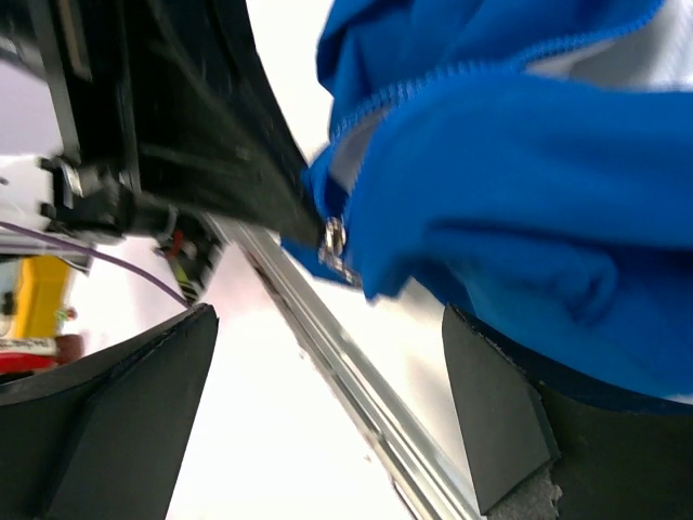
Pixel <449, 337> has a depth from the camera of 5.5 in.
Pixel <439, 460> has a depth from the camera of 10.8 in.
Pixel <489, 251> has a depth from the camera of 4.9 in.
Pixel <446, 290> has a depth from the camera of 10.4 in.
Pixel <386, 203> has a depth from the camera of 5.5 in.
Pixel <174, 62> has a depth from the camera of 6.0 in.
